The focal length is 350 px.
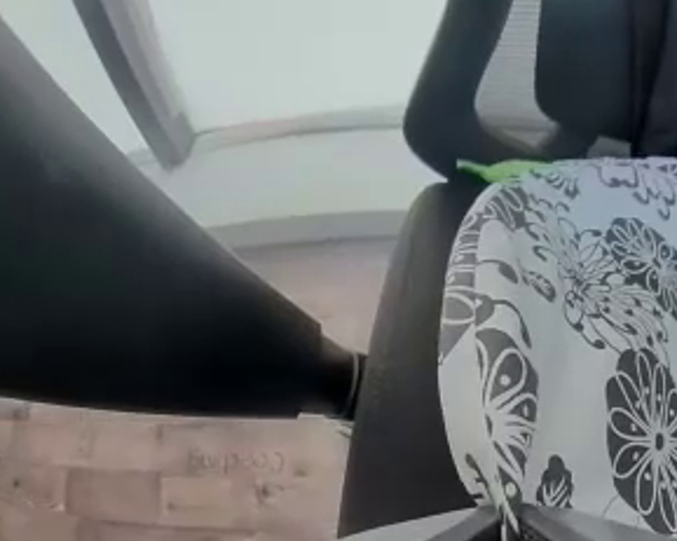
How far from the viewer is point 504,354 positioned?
105mm

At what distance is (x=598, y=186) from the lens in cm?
18.1

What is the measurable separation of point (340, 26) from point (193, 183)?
1.707 ft

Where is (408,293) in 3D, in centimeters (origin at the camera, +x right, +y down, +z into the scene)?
(4.2, 1.4, 21.7)

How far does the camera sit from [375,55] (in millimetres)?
814

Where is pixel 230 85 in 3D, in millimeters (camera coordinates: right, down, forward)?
(-299, -473, 950)

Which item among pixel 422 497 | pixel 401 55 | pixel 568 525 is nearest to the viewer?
pixel 568 525

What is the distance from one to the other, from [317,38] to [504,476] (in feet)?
3.10

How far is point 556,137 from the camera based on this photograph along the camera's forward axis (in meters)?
0.24

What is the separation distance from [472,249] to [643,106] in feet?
0.69

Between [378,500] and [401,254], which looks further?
[401,254]

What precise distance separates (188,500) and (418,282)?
67.2cm

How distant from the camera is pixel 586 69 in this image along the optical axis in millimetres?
194

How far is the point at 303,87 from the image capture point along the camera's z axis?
3.021 feet

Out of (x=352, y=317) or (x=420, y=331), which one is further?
(x=352, y=317)

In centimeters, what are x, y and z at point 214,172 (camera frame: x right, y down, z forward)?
(-33.0, -25.6, 99.1)

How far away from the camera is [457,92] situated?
24.8 cm

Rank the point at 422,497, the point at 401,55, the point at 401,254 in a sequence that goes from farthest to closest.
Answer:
the point at 401,55
the point at 401,254
the point at 422,497

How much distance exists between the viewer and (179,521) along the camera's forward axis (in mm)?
602

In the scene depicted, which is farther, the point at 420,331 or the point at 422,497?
the point at 420,331

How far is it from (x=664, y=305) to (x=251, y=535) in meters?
0.71

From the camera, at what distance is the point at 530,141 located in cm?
25.7

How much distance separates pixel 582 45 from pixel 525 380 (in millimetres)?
232
